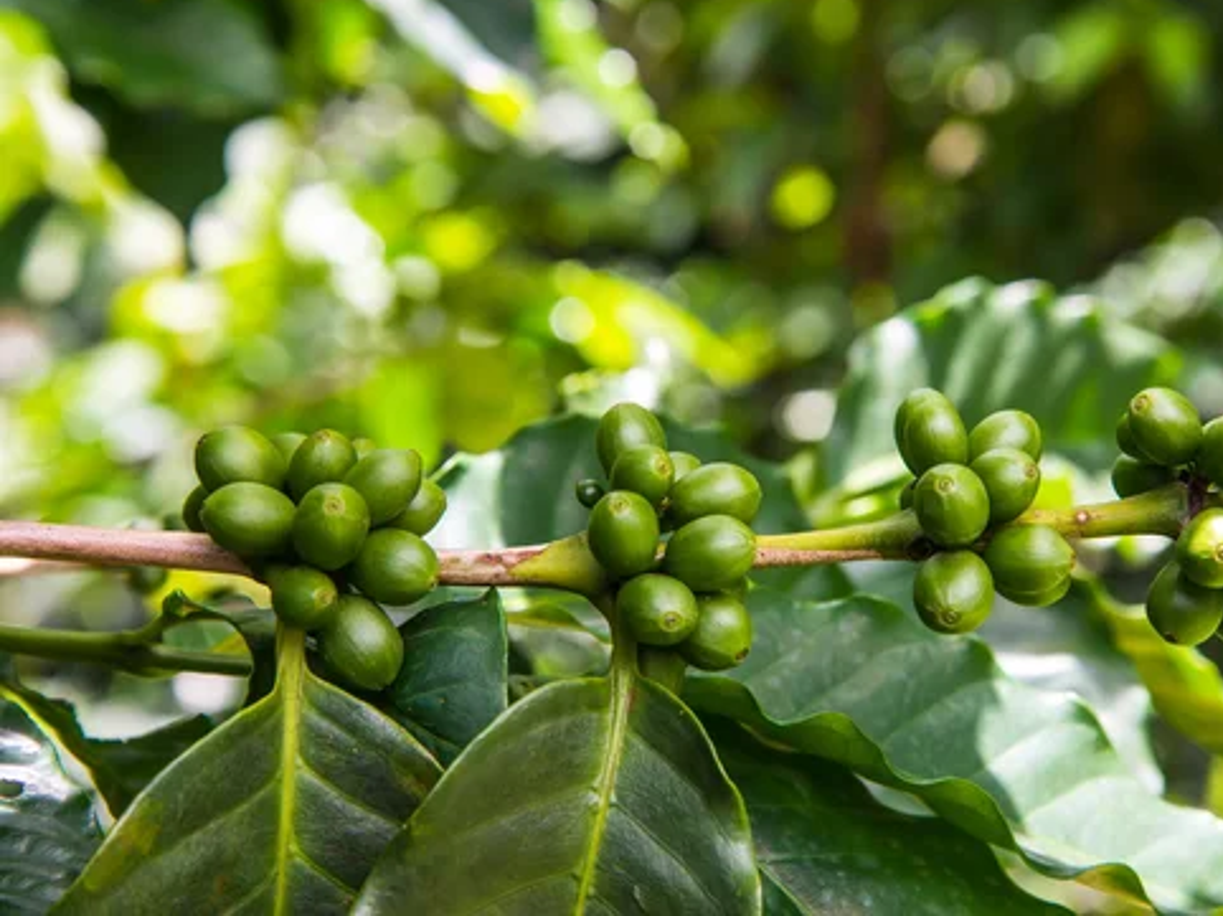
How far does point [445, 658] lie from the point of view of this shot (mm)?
Approximately 323 mm.
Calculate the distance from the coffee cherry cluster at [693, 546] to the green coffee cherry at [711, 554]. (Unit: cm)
That's roughly 0.3 cm.
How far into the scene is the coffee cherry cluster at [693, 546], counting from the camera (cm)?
About 30.8 cm from the camera.
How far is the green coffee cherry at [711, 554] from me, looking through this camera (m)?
Around 0.306 m.
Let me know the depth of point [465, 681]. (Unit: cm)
32.2 cm from the camera.
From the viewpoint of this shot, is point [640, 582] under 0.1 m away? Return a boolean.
false
